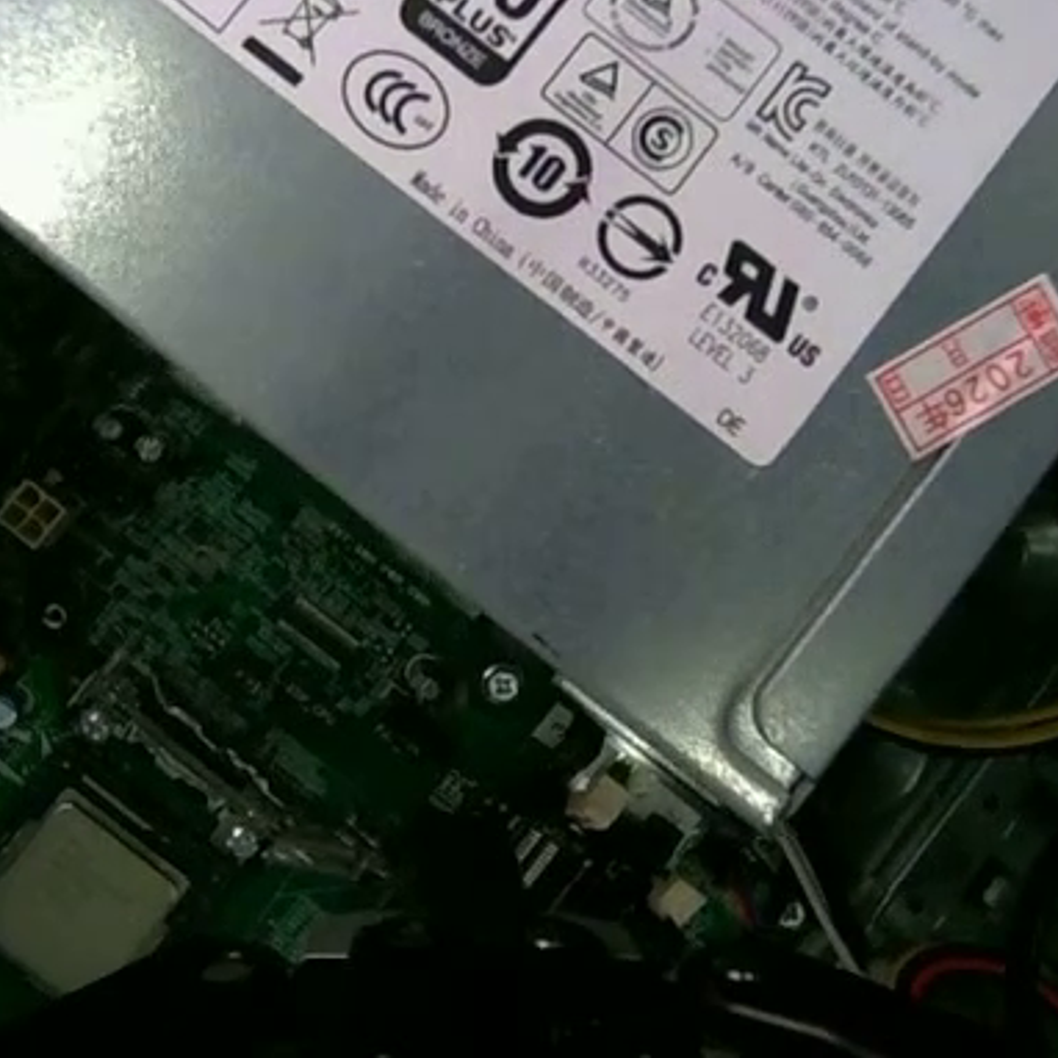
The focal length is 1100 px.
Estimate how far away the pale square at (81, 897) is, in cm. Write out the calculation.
Actual span ≈ 3.1 cm
Endpoints: (24, 969), (124, 843)
Span in pixels = √((124 − 24)² + (969 − 843)²) = 161 px
Distance from the camera = focal length × actual span ÷ span in pixels = 1100 × 3.1 ÷ 161 = 21.2 cm
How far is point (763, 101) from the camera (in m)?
0.08
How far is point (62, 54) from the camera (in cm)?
7.6
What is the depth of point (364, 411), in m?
0.08
